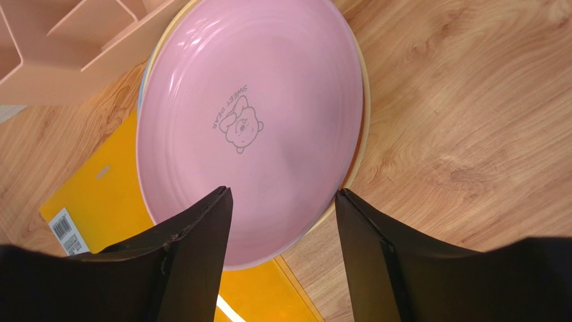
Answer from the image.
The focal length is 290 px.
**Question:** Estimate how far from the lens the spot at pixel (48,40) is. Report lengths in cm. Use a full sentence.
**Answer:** The spot at pixel (48,40) is at a depth of 24.6 centimetres.

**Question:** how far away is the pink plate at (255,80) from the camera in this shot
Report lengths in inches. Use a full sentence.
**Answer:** In camera coordinates, the pink plate at (255,80) has a depth of 8.4 inches.

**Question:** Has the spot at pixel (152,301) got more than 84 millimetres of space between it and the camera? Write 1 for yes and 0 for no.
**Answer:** 0

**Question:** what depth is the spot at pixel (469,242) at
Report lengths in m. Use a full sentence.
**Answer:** The distance between the lens and the spot at pixel (469,242) is 0.210 metres.

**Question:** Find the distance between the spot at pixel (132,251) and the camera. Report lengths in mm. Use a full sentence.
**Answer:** The camera is separated from the spot at pixel (132,251) by 70 millimetres.

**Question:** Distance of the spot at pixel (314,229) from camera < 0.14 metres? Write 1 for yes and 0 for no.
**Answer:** 0

